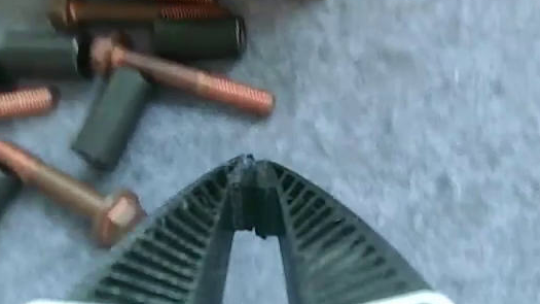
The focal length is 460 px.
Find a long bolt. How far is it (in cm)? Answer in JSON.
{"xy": [180, 76], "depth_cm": 18.5}
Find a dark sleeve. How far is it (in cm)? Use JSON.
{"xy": [109, 115], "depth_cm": 17.4}
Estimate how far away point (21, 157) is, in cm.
17.8
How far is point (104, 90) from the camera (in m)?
0.179
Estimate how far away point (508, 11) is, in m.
0.192
